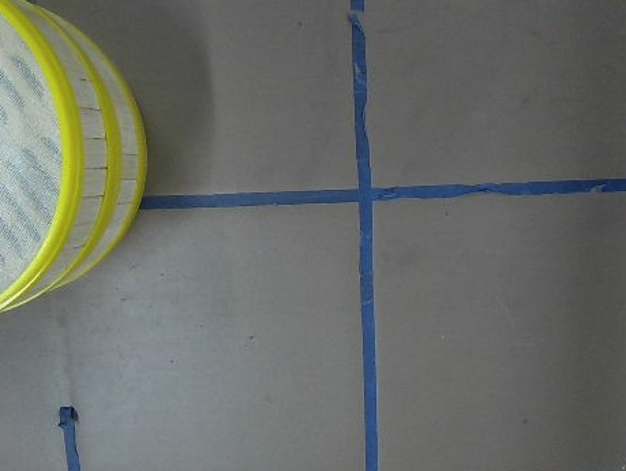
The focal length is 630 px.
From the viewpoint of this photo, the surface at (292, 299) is 49.6 cm away.
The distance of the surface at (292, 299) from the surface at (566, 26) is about 29.0 cm.
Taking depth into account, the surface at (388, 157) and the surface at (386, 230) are 5.5 cm apart.
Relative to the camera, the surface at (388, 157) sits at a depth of 48.0 cm.
